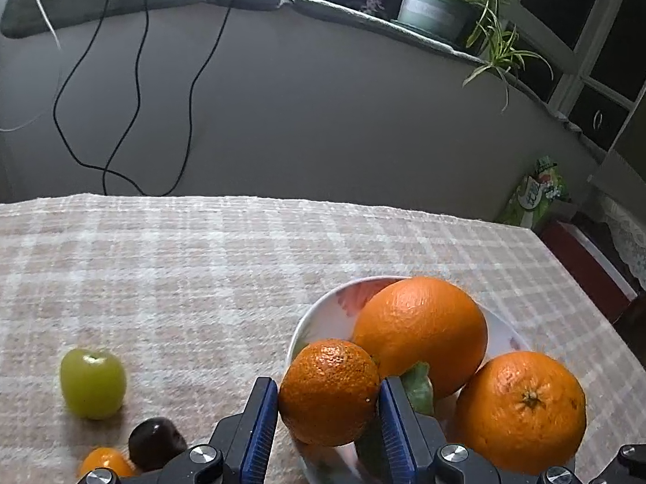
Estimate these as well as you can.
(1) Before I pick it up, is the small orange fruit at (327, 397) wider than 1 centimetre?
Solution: Yep.
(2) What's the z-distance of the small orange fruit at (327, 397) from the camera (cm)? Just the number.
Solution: 11.0
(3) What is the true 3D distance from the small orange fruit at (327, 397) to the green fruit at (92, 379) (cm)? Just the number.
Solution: 10.1
